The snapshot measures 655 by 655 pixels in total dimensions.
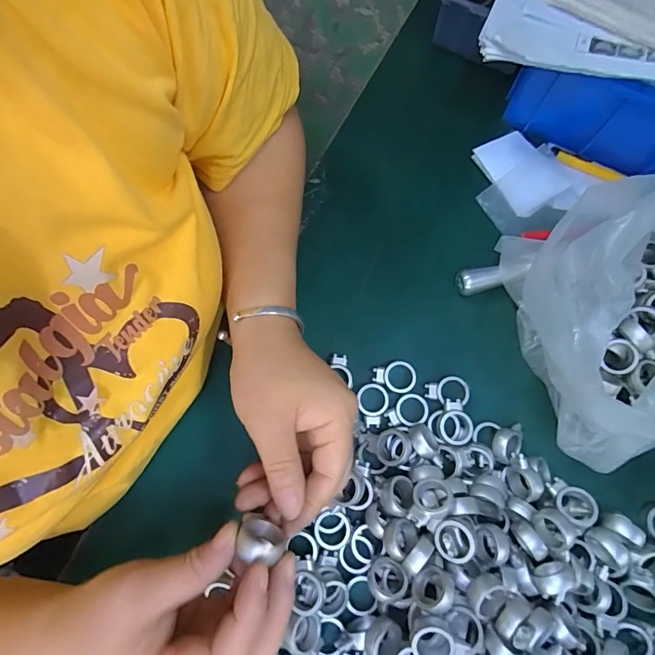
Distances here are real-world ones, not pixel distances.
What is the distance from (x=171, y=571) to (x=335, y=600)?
13.3 cm

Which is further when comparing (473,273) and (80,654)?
(473,273)

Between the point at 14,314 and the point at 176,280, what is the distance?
0.072m

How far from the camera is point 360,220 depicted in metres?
0.380

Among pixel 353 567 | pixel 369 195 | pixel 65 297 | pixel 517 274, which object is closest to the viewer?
pixel 65 297

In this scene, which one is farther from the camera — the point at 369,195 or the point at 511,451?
the point at 369,195

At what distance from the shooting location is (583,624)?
284mm

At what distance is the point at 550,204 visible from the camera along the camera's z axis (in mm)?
367

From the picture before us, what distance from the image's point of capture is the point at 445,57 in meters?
0.418

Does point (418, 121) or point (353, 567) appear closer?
point (353, 567)

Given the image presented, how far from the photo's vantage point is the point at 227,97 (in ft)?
0.701

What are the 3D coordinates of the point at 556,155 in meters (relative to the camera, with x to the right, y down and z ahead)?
(0.209, -0.157, 0.375)

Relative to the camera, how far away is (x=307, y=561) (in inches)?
10.91

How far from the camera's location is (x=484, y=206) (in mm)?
366

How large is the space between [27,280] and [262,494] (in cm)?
16.2

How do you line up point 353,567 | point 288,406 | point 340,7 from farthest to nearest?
point 340,7, point 353,567, point 288,406

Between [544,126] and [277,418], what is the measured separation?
1.234 feet

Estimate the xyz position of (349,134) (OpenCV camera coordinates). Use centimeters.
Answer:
(2.1, -18.8, 39.9)

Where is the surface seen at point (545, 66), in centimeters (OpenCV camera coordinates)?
(15.9, -19.0, 29.9)

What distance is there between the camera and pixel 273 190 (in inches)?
10.96

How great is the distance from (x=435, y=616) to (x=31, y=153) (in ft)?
1.020

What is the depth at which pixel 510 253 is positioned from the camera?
1.128 feet

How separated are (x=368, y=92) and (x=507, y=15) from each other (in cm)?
13.6
